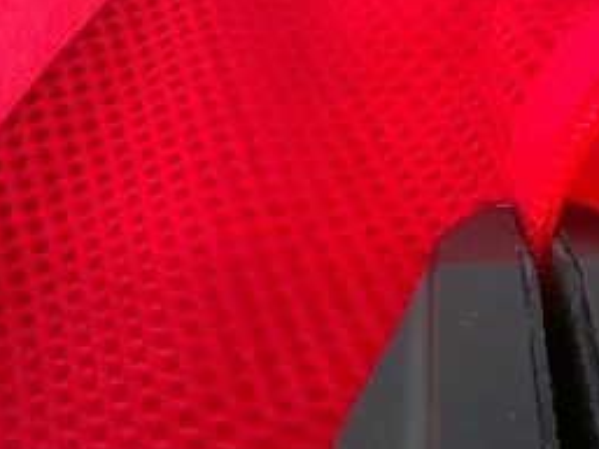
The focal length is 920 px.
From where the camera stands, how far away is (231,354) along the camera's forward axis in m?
0.113

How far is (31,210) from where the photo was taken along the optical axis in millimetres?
134

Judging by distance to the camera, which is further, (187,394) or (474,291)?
(187,394)

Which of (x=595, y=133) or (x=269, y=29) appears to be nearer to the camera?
(x=595, y=133)

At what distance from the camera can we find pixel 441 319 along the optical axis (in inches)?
2.70

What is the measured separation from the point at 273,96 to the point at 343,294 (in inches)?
1.37

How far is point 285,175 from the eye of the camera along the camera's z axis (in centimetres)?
12.5

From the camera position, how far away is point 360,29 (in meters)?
0.136

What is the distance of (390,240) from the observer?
0.115 meters

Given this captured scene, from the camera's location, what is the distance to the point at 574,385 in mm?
66

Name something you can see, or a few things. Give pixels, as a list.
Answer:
- red mesh fabric (280, 119)

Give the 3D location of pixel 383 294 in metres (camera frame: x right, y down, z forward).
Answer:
(0.010, 0.008, 0.111)

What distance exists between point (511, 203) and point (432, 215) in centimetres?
2.3

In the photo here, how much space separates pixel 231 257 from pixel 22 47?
59mm

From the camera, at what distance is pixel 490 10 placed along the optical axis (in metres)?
0.126

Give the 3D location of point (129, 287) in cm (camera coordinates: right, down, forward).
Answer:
(-2.1, 0.8, 12.3)

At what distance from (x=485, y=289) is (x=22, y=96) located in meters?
0.095
